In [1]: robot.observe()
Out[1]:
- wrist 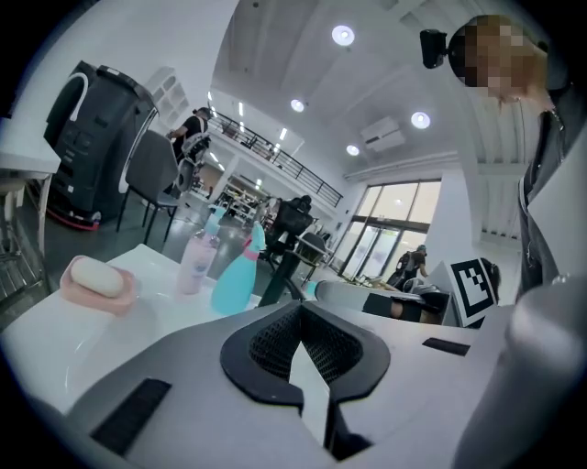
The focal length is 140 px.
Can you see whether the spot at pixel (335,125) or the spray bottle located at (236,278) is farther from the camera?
the spot at pixel (335,125)
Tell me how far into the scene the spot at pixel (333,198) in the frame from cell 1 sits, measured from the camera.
about 686cm
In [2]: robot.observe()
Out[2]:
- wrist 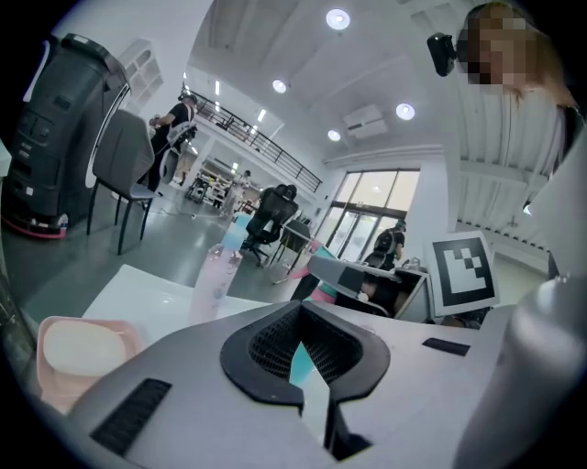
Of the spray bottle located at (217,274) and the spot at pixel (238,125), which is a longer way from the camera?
the spot at pixel (238,125)
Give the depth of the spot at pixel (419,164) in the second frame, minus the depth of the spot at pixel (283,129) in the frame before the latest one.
-219cm
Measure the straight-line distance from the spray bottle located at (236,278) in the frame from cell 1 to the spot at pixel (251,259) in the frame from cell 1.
about 5cm
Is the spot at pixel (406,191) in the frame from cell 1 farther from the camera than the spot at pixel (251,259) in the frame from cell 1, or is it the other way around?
the spot at pixel (406,191) in the frame from cell 1
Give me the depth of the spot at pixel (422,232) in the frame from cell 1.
about 316cm
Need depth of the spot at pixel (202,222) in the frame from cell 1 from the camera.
about 247cm
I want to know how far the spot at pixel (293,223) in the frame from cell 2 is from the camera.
about 204cm
